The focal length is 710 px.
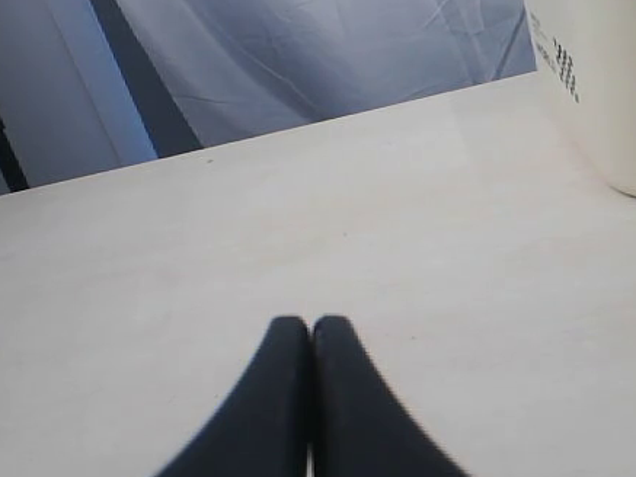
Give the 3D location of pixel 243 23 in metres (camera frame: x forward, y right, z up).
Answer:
(0.870, -0.092, 0.267)

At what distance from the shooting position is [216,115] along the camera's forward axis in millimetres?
999

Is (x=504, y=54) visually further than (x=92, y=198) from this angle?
Yes

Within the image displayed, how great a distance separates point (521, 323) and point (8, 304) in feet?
1.277

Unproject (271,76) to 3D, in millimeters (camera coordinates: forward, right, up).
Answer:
(915, -60, 211)

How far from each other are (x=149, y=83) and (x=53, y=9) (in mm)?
162

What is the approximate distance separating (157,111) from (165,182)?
15.51 inches

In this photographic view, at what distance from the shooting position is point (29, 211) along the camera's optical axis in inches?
27.85

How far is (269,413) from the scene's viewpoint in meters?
0.087

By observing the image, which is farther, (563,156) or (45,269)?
(45,269)

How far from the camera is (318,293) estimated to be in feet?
1.557

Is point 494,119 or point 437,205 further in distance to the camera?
point 494,119

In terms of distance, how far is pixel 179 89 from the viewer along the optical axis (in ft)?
3.225

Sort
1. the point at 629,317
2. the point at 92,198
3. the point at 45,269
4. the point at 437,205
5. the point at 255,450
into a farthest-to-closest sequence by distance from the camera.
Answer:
the point at 92,198 > the point at 45,269 > the point at 437,205 > the point at 629,317 > the point at 255,450

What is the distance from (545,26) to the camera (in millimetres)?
501

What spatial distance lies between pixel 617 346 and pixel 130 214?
427mm

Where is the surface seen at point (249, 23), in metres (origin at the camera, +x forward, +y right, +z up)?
(0.867, -0.085, 0.266)

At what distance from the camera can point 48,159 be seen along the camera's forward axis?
113.9 cm

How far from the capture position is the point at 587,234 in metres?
0.452

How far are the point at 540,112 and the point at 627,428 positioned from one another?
0.331m

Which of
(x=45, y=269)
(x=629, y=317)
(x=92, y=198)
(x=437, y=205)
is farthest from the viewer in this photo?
(x=92, y=198)

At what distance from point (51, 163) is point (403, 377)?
35.77 inches

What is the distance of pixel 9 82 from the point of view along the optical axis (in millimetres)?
1060
